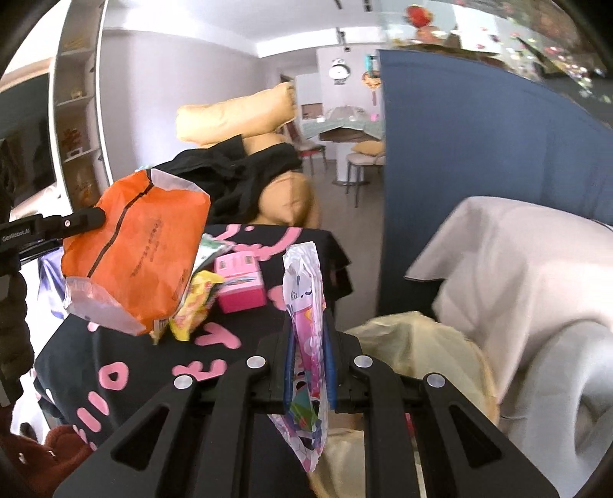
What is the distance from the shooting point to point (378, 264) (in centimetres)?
141.2

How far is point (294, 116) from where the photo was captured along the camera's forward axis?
1.017m

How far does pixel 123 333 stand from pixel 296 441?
1.247 ft

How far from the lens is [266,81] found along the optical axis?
3.762 m

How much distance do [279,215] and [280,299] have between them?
0.306 meters

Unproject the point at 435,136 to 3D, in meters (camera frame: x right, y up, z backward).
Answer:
(0.227, 0.215, -0.336)

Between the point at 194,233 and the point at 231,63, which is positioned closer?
the point at 194,233

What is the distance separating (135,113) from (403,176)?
2588 millimetres

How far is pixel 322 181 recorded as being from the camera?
9.913 feet

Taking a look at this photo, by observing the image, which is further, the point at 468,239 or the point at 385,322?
the point at 468,239

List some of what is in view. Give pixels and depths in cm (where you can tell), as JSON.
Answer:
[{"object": "pink box", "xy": [240, 283], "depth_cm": 35.0}, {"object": "grey cloth", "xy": [528, 276]}, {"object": "blue partition", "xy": [459, 161], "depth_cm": 34.2}, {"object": "yellowish trash bag", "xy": [414, 337], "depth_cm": 27.4}]

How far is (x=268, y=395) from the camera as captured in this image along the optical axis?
0.064 m

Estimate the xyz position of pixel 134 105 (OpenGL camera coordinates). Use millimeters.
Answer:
(-1732, 1528, -1512)

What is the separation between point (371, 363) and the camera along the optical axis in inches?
2.95

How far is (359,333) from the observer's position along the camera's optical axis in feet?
0.989

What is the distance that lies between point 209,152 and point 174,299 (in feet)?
3.005

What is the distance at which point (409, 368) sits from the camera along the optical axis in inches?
10.51
